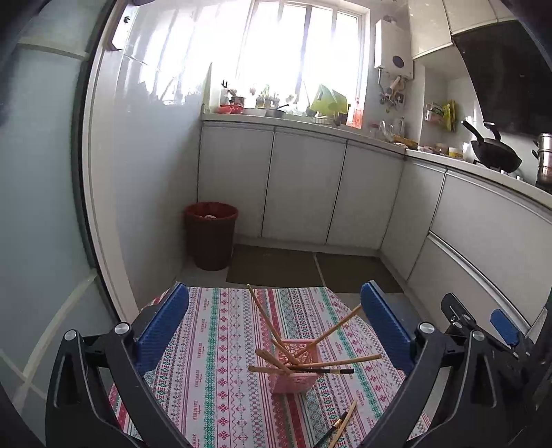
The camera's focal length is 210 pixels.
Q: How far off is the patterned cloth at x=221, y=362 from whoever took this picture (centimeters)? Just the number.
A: 36
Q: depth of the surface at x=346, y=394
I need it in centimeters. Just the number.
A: 30
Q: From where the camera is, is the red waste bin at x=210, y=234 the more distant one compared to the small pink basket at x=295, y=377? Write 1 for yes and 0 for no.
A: 1
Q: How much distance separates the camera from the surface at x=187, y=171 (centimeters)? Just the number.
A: 96
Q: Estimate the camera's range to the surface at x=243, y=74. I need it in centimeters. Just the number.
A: 142
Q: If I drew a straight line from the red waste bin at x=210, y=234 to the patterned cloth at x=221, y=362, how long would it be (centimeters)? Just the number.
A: 68
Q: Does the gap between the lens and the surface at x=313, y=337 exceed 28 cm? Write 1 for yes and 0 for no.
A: 1
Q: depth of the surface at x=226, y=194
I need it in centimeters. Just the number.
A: 117
